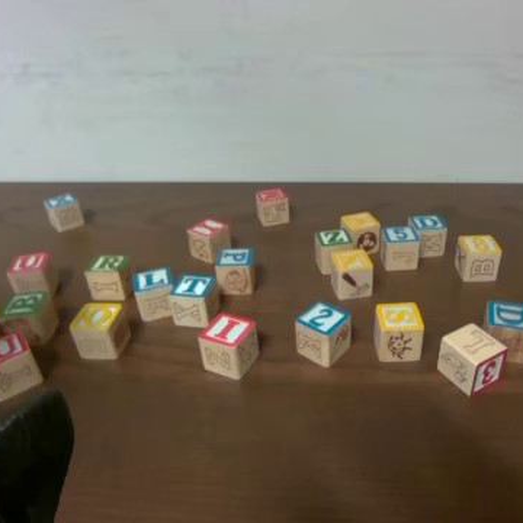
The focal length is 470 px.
* **fingers to the yellow-topped cube located at (100, 333) forward along the approach axis (cm):** 20.9
* **the yellow-topped cube located at (100, 333) lateral offset from the gripper axis (cm; use signs: + is right):** -14.6
